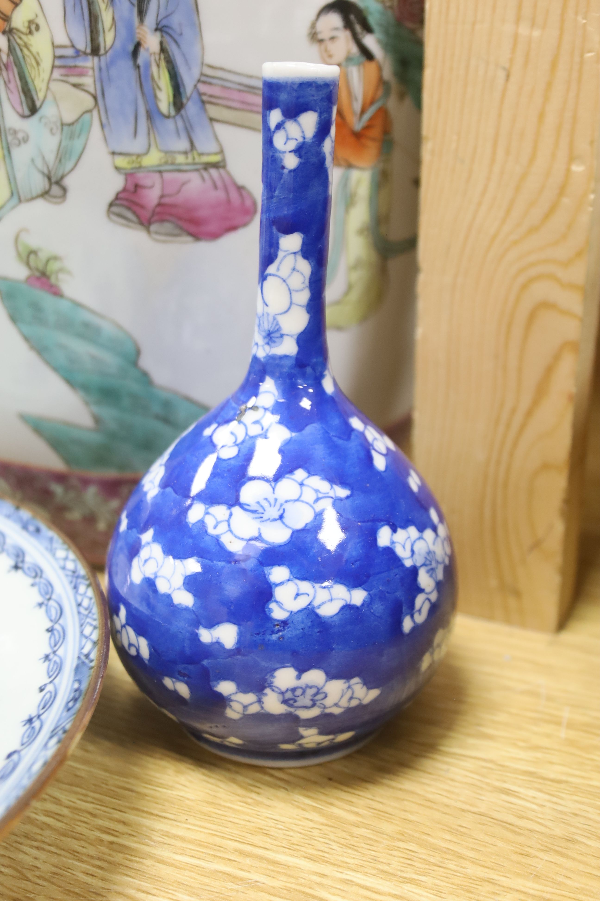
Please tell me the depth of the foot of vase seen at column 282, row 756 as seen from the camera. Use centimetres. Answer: I'd say 44.0 cm.
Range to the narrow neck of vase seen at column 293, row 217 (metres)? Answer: 0.410 m, roughly.
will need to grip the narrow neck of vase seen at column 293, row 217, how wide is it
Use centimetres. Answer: I'd put it at 2.0 cm.
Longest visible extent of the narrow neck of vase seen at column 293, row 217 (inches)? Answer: I'd guess 3.6 in.
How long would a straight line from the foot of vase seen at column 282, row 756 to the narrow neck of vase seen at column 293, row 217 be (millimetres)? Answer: The distance is about 165 mm.
